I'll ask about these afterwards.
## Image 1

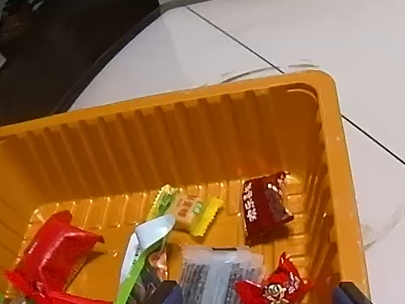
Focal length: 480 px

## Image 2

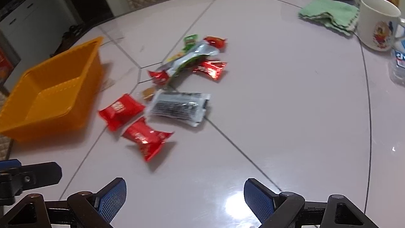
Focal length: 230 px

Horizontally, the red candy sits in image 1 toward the right.
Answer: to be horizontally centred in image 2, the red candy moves right.
